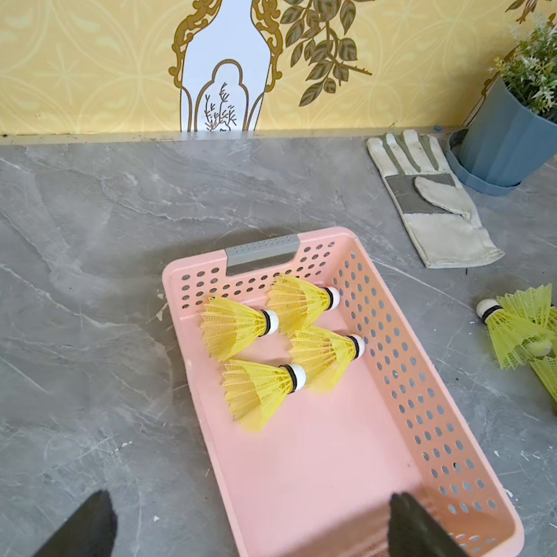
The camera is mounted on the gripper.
> Where's the grey handle at (261, 254) relative to the claw, left or right?
Right, judging by the image.
> What is the distance that the fingertips are from the shuttlecock at (258, 386)?
I'd put it at 23.5 centimeters.
> I want to know the distance between the gripper fingertips and the pink storage box at (365, 441).
About 31.6 centimeters.
